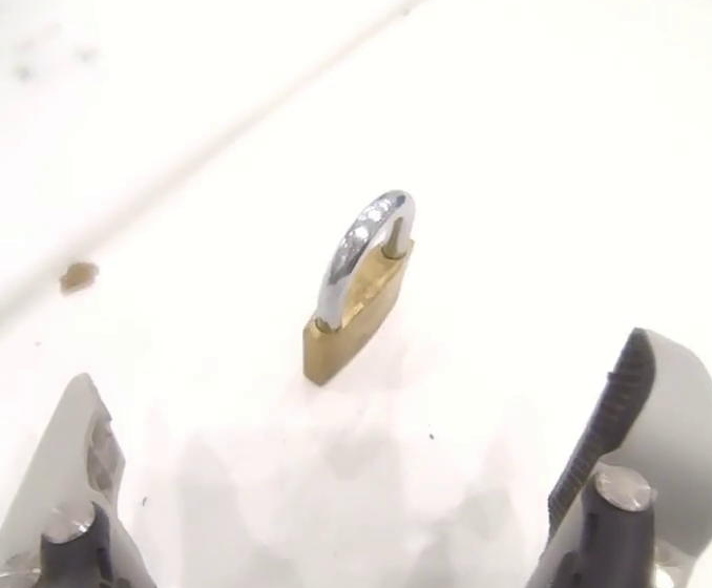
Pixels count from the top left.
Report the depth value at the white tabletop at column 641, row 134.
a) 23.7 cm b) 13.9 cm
a)
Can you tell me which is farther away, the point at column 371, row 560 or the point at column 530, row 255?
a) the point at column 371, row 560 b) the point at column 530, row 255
b)
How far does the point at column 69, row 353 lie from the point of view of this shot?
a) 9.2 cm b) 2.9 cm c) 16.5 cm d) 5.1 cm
c)
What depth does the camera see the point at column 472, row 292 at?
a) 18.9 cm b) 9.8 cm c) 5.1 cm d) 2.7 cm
a)
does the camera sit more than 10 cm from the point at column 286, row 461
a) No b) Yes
b)
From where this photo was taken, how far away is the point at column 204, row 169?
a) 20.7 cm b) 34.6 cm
a)
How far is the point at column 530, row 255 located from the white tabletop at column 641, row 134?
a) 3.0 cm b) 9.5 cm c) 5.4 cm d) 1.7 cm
b)
